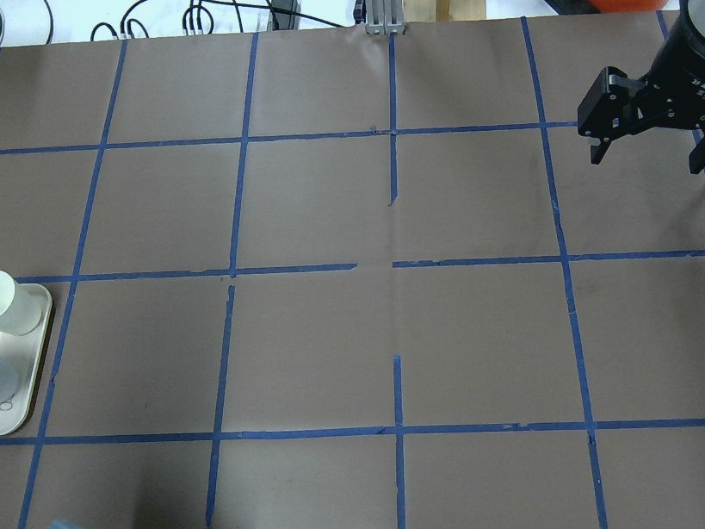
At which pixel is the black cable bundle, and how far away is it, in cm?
(279, 1), 121.5 cm
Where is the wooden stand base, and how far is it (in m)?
(442, 2), 1.139 m
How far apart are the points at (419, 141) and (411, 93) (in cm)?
10.0
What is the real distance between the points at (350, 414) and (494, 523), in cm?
22.3
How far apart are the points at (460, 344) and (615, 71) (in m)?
0.439
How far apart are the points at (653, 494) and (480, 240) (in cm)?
40.2
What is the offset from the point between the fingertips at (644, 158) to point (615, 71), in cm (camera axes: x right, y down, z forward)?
-6.1, -5.3, -8.8
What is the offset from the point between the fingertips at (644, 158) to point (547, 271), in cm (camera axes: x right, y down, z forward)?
-1.0, 10.5, 29.8
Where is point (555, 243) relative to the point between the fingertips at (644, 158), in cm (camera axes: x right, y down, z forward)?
0.7, 6.4, 31.4
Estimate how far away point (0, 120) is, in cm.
104.0
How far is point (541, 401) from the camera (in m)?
0.793
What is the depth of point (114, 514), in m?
0.762
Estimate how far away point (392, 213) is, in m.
0.918
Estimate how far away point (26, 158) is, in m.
1.001
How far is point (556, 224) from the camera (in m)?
0.898
